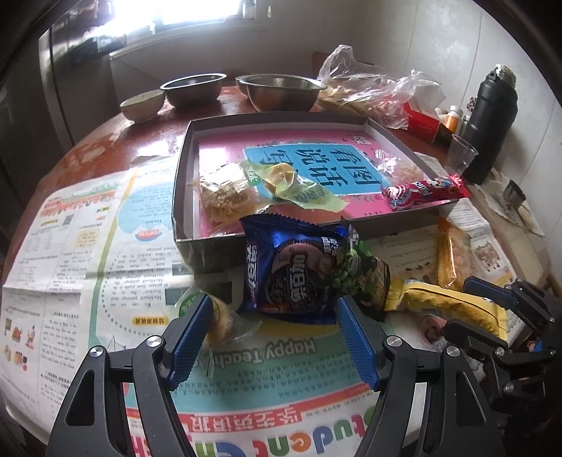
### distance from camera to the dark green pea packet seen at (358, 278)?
Close to 12.8 cm.

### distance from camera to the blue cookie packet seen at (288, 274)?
Close to 12.3 cm.

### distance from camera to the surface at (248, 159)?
Close to 24.8 cm.

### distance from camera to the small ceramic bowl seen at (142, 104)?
Close to 32.6 cm.

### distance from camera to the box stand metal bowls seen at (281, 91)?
Close to 30.6 cm.

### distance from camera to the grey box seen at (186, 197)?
Close to 18.5 cm.

